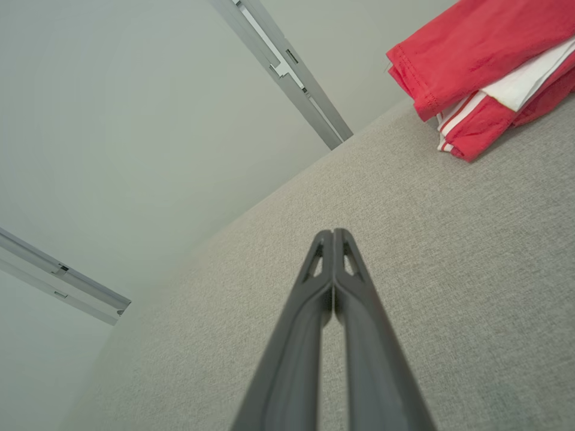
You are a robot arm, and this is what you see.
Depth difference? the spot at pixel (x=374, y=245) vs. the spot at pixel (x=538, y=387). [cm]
12.2 cm

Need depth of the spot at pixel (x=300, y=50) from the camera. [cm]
65.8 cm

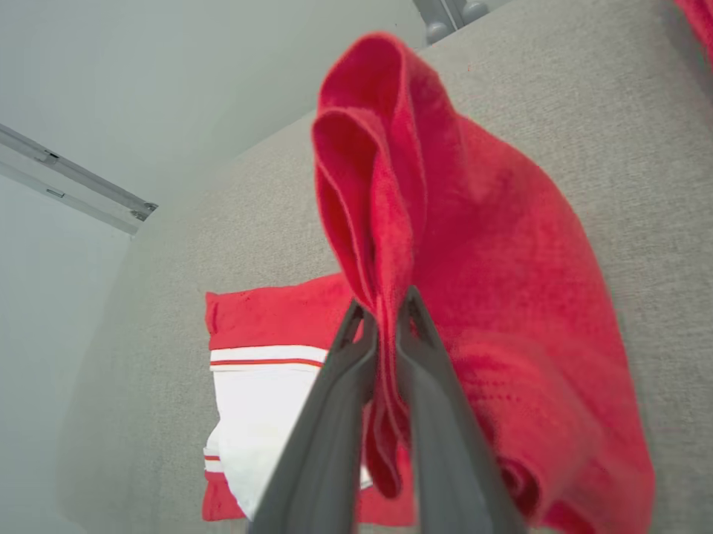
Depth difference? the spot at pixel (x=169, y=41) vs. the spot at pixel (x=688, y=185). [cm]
51.3 cm

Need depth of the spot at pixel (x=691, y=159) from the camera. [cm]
17.3 cm

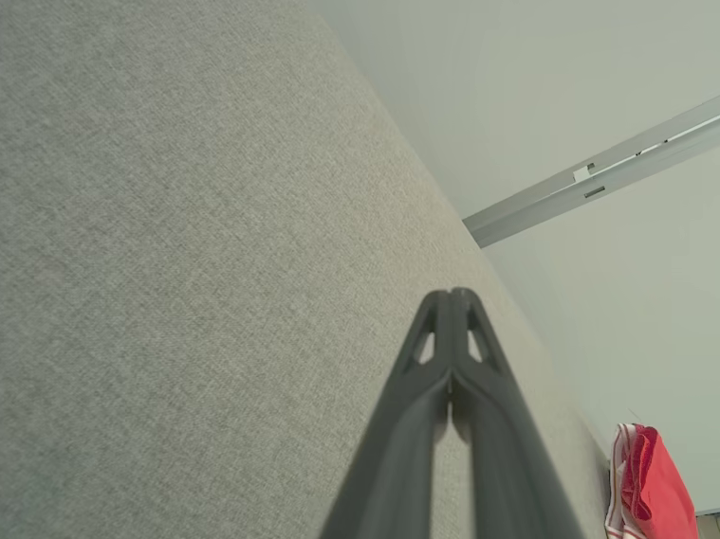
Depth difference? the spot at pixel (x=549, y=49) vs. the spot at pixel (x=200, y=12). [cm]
35.8 cm

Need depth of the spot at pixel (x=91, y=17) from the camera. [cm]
21.5 cm

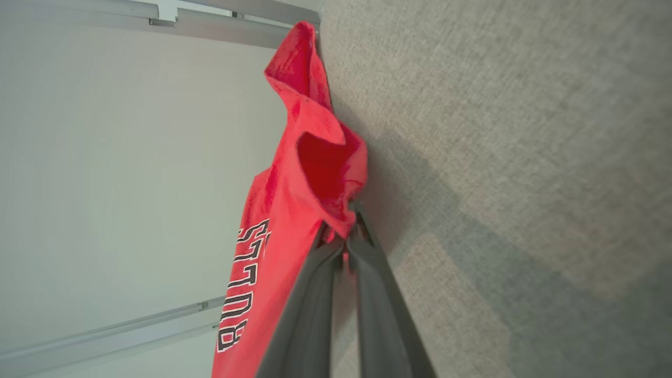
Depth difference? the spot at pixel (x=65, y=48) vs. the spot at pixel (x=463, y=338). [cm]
24.1 cm

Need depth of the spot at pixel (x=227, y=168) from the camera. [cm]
60.6 cm

